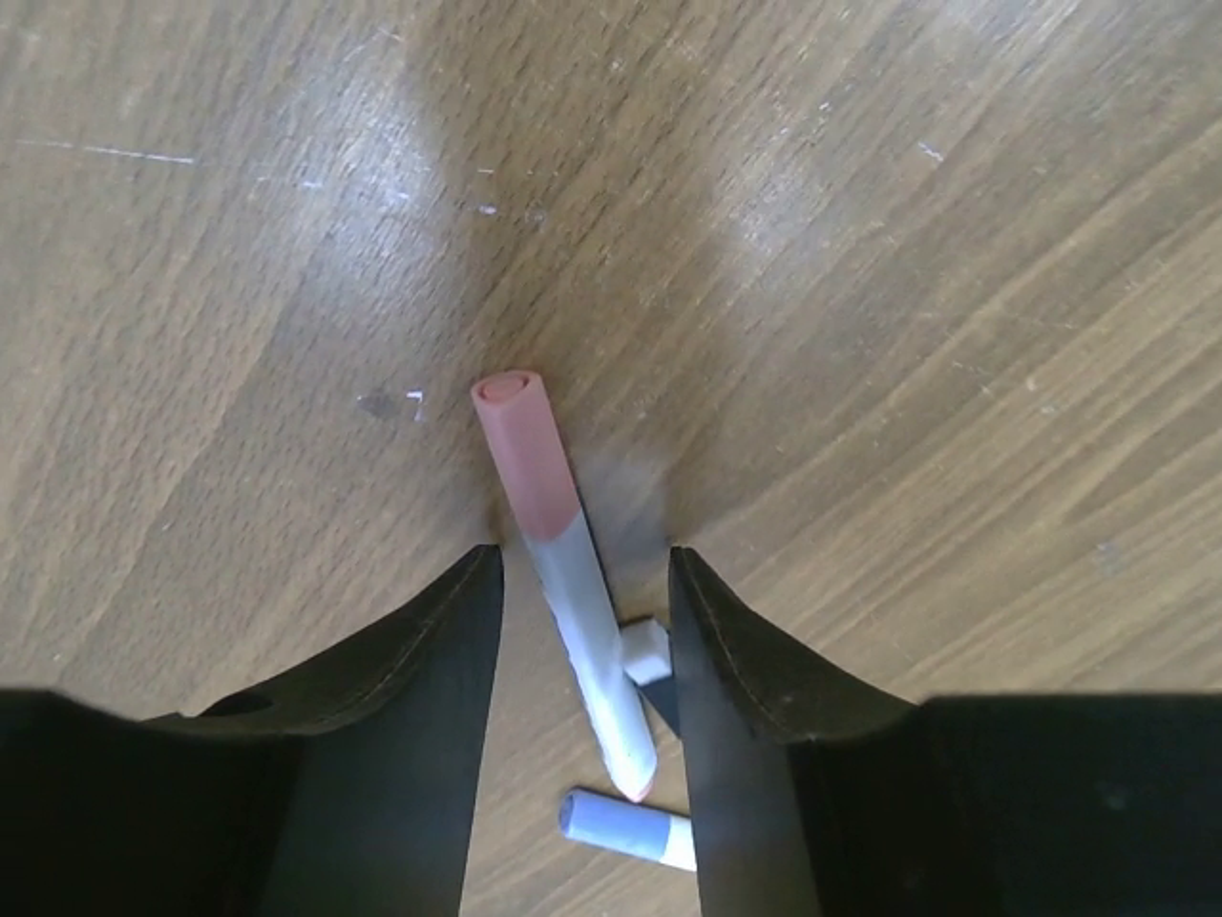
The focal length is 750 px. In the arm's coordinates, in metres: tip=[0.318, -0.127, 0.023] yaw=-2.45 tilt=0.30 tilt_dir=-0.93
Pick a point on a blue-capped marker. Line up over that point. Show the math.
Blue-capped marker: pixel (596, 820)
Going straight down, the gripper lands at: (584, 561)
Offset right in the image ≈ 0.000 m
Offset up in the image ≈ -0.095 m
Image right, in the arm's axes = (cos(yaw), sin(yaw)) = (cos(-2.45), sin(-2.45)) = (-0.770, -0.638)
Image up, in the arm's axes = (-sin(yaw), cos(yaw)) = (0.638, -0.770)
Move = offset right * image right + offset up * image up = 0.000 * (-0.770, -0.638) + (-0.095) * (0.638, -0.770) = (-0.061, 0.073) m
Target = tip + move = (0.318, -0.127) + (-0.061, 0.073) = (0.257, -0.054) m
Length of the move = sqrt((-0.061)^2 + 0.073^2) = 0.095 m
Lined up before moving (within 0.02 m)? 0.095 >= 0.02, so no
